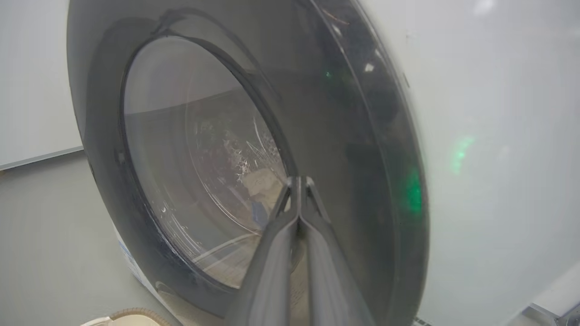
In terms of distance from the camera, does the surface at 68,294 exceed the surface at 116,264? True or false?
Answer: False
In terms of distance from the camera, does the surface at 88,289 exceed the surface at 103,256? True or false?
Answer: False
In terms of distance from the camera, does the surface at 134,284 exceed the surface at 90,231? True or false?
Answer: False
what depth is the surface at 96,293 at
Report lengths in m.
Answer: Its depth is about 0.493 m.
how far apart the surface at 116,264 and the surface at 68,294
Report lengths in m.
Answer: They're about 0.110 m apart.
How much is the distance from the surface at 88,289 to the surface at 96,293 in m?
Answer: Best guess: 0.028 m.
